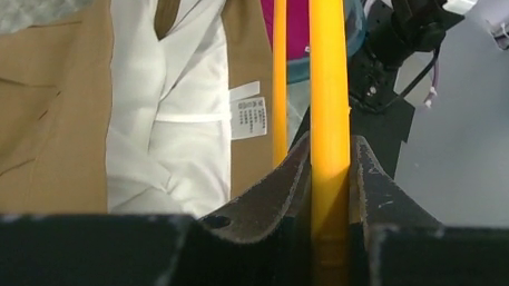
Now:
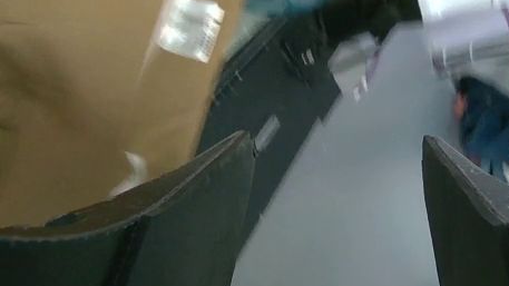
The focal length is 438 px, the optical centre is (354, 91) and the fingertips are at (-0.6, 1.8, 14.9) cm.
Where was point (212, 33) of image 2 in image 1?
[261, 107]
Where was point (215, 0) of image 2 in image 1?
[251, 78]
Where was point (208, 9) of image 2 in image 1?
[250, 89]
